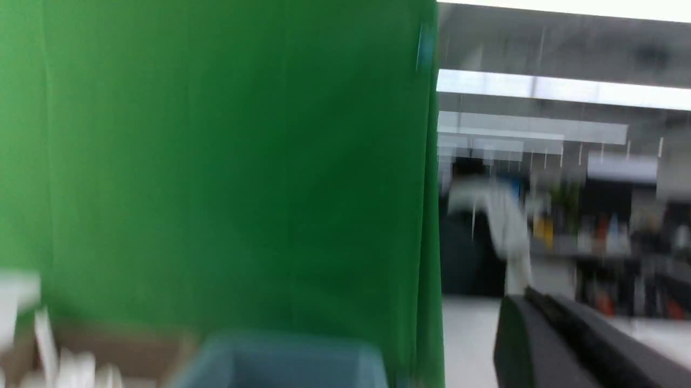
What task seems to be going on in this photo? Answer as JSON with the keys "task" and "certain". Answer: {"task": "unclear, possibly handling items in or around open containers", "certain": false}
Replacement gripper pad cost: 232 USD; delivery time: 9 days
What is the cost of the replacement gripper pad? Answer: 232 USD
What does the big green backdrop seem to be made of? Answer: Fabric or similar sheeting
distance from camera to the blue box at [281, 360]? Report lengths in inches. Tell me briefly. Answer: 25.7 inches.
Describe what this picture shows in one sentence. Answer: A blurry indoor view shows a large green backdrop with open containers at its foot, and a cluttered, brightly lit room visible to the right.
